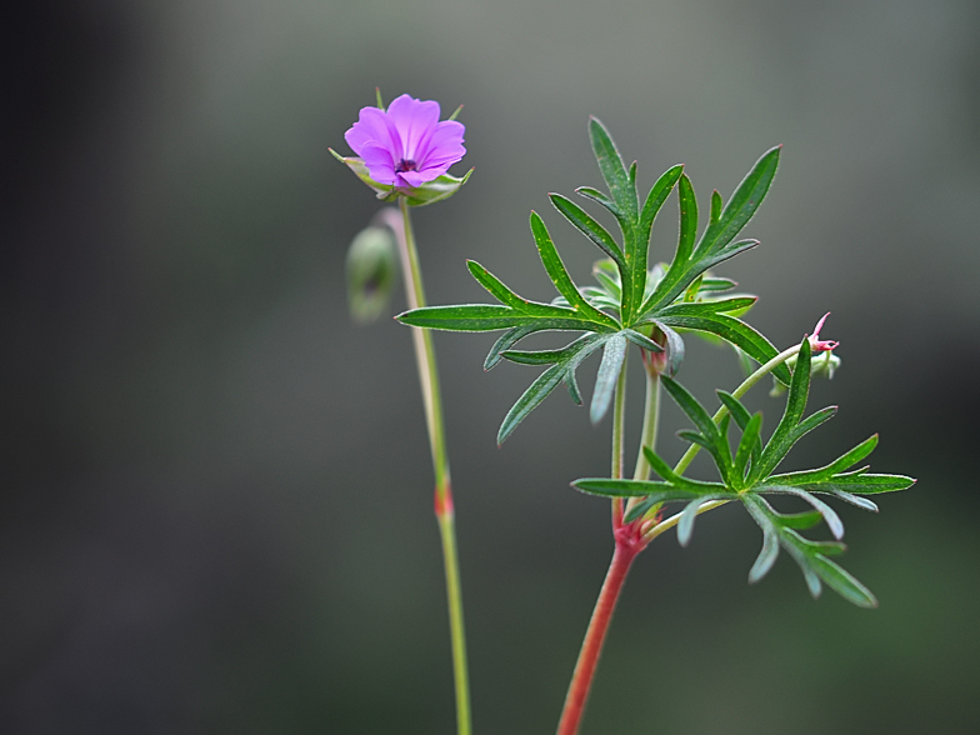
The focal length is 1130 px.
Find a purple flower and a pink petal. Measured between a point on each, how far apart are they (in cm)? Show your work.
Purple flower: at (406, 143), depth ≈ 11.8 cm
Pink petal: at (413, 123), depth ≈ 11.6 cm
Difference in the image plane ≈ 0.2 cm
Depth difference = 11.8 - 11.6 = 0.2 cm
Total distance = √(difference in the image plane² + depth difference²) = √(0.2² + 0.2²) = 0.3 cm
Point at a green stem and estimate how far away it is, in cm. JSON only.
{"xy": [716, 420], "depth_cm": 10.7}
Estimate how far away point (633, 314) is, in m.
0.111
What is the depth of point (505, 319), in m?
0.110
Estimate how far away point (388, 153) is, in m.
0.115
